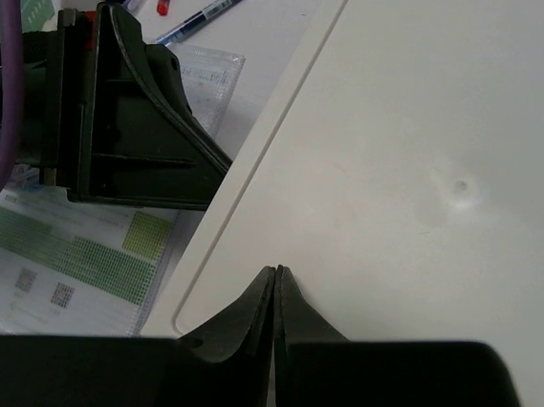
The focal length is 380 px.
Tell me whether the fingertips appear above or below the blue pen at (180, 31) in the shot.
Below
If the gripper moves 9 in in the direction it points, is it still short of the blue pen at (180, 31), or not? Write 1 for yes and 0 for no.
1
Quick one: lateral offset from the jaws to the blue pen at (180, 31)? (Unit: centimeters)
Left 10.6 cm
